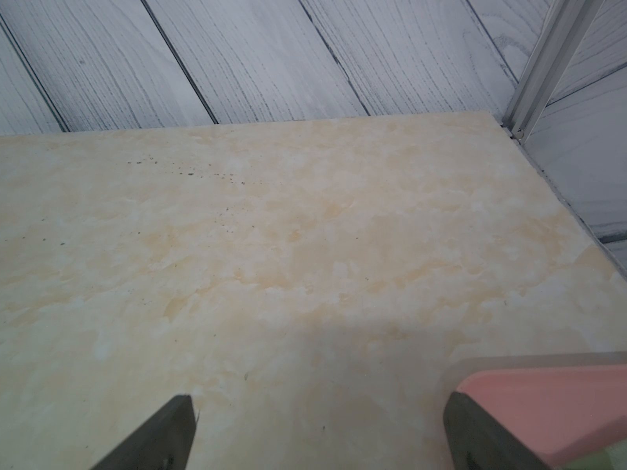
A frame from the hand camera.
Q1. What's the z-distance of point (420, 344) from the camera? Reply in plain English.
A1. It's about 17.4 cm away.

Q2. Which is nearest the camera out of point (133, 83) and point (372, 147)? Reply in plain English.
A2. It's point (372, 147).

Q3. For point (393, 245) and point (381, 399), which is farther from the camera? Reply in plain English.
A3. The more distant is point (393, 245).

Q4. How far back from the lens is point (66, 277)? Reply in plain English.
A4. 22.7 cm, roughly.

